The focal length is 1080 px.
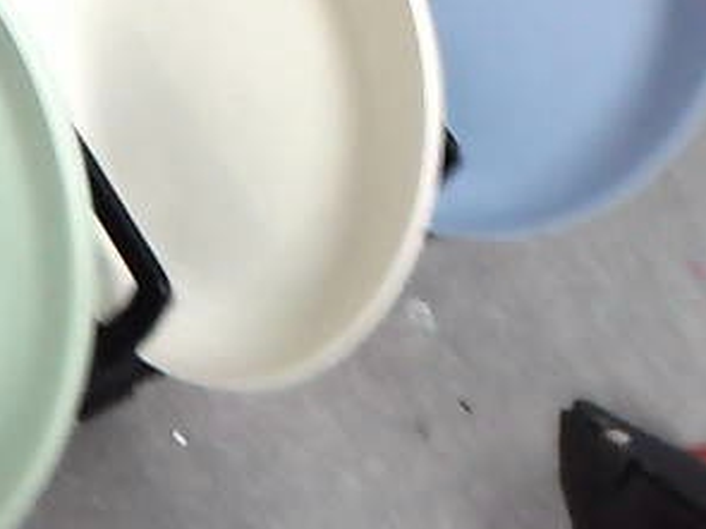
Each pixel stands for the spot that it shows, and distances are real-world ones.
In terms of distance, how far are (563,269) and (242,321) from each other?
0.667 ft

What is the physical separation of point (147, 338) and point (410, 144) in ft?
0.427

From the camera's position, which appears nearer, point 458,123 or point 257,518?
point 257,518

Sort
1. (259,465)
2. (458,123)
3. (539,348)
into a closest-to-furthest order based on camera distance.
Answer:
(259,465)
(458,123)
(539,348)

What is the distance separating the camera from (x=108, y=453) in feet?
1.358

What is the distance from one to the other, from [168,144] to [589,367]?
0.228 m

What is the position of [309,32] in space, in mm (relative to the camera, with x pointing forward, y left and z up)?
(360, 14, 78)

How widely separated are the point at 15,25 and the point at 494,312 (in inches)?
11.77

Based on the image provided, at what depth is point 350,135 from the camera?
355mm

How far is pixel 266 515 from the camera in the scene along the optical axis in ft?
1.391

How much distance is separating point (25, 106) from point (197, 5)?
0.120 meters

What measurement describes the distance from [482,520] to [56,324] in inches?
9.20

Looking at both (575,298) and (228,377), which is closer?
(228,377)

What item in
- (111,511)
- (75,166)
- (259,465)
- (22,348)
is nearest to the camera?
(75,166)

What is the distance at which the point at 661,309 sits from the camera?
0.550 metres

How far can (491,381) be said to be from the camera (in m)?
0.494

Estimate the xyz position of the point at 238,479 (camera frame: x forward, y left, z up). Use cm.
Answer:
(42.7, 4.5, -8.5)

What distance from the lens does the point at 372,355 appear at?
47.8 cm

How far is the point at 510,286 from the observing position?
0.524 m

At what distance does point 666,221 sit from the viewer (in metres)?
0.578

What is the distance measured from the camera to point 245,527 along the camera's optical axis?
0.419 meters

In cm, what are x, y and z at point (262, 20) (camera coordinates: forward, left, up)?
(37.5, 3.1, 8.5)

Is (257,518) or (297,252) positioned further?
(257,518)
